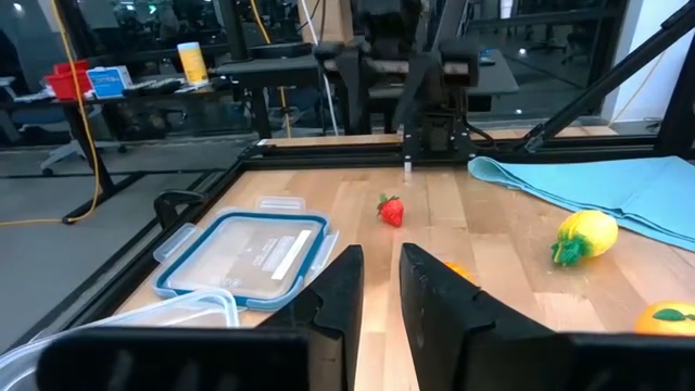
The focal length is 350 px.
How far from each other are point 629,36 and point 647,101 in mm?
539

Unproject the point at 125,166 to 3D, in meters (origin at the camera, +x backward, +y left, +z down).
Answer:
(-3.174, 2.051, -0.293)

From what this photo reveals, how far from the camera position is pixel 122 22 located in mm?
3225

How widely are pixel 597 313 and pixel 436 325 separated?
0.326 meters

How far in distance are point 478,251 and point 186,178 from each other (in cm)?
287.1

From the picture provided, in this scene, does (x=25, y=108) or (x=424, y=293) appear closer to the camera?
(x=424, y=293)

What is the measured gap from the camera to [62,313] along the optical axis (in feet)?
5.268

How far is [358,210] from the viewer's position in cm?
51.0

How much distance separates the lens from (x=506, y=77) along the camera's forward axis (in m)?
0.894

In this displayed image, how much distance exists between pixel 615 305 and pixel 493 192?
0.746 ft

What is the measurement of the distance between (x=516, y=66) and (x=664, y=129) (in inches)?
123.11

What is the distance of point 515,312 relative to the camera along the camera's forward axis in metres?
0.065

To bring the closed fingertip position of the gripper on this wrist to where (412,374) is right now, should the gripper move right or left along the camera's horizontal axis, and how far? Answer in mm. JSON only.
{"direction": "right", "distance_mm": 39}

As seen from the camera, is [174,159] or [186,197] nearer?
[186,197]

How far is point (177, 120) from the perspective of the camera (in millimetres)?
3541

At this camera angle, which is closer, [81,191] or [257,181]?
[257,181]

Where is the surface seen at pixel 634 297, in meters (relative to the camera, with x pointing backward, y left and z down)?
(-0.325, -0.266, 0.092)

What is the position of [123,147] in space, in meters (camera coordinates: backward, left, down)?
(-3.577, 2.335, -0.531)

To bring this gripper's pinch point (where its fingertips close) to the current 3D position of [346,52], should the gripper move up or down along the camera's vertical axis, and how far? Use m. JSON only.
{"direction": "up", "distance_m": 0.181}

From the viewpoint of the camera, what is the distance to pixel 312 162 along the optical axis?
0.653m

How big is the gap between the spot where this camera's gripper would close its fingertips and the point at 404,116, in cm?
28.0

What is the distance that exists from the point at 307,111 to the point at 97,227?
1755mm

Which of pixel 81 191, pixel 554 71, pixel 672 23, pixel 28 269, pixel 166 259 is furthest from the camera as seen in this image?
pixel 554 71

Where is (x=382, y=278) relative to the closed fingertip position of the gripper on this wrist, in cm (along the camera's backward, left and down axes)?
(-26.9, -2.4, 6.7)

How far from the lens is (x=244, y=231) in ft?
1.551

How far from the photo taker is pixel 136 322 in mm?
267

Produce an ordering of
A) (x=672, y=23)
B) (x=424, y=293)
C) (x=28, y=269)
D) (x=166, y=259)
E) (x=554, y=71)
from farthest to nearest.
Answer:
(x=554, y=71) → (x=28, y=269) → (x=672, y=23) → (x=166, y=259) → (x=424, y=293)
